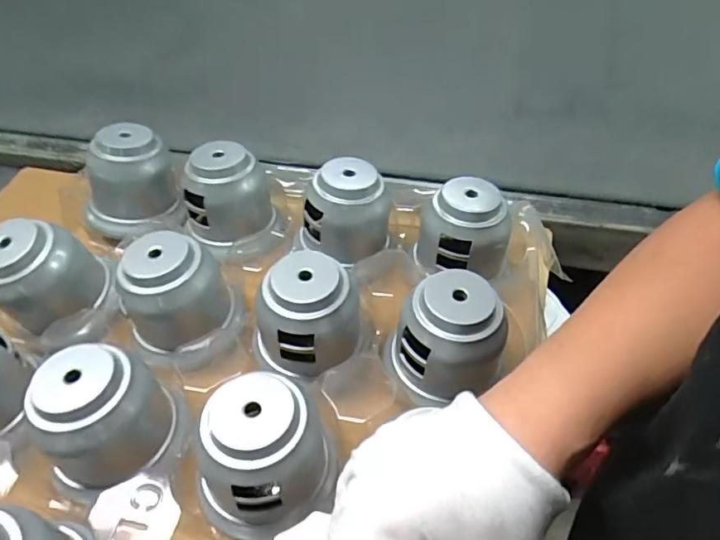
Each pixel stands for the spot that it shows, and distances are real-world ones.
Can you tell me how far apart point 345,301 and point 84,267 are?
0.23 m

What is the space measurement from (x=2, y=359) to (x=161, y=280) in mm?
117

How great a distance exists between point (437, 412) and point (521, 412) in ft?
0.18

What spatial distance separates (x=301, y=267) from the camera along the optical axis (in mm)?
363

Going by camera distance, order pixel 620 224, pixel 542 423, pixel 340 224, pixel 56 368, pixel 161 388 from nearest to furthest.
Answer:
1. pixel 542 423
2. pixel 56 368
3. pixel 161 388
4. pixel 340 224
5. pixel 620 224

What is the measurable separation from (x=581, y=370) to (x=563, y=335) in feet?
0.09

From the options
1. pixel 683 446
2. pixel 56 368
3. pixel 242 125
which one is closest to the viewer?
pixel 683 446

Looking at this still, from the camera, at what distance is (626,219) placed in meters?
0.63

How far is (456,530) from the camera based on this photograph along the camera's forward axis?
8.02 inches

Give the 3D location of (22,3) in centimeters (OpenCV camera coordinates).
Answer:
(-53.9, -42.6, 85.7)

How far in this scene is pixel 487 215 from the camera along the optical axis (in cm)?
40.9

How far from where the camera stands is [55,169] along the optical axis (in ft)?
2.62

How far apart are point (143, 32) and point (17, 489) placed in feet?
2.27

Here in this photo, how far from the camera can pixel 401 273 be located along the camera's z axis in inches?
17.38

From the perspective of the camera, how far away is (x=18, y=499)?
0.33 m

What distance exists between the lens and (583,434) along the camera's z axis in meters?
0.23

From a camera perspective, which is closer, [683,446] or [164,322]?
[683,446]

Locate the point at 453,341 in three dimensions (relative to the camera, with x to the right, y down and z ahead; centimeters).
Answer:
(5.9, 4.5, 33.2)

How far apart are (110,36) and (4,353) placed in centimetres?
65.9

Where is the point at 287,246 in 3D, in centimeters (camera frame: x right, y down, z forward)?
(-6.6, -2.2, 48.4)

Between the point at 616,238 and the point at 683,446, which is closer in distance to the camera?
the point at 683,446

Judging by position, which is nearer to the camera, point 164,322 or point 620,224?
point 164,322

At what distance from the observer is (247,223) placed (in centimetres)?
49.0
